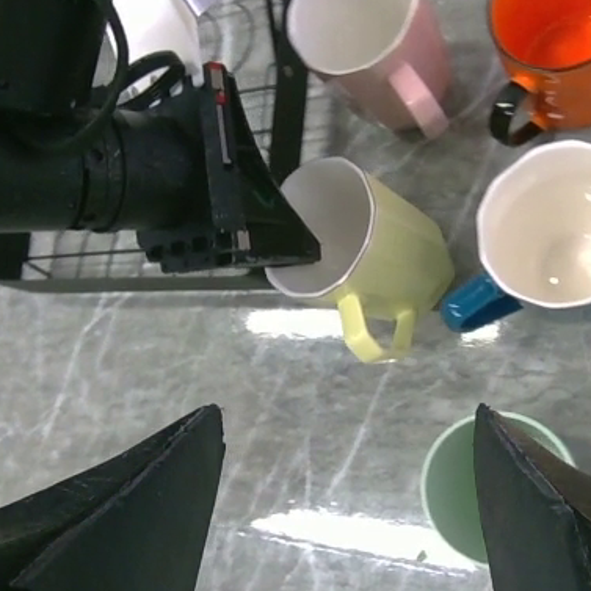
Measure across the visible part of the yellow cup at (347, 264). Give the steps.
Real span ≈ 7.7 cm
Edges: (319, 305), (397, 195)
Apparent span = sqrt((397 - 319)^2 + (305 - 195)^2) = 135 px
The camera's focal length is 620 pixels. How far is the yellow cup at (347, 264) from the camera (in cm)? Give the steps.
Depth = focal length * real span / apparent span = 620 * 7.7 / 135 = 35.4 cm
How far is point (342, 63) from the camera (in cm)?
37.3
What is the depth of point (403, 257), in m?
0.36
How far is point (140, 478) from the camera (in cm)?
9.9
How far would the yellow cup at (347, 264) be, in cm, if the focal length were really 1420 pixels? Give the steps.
Depth = focal length * real span / apparent span = 1420 * 7.7 / 135 = 81.0 cm
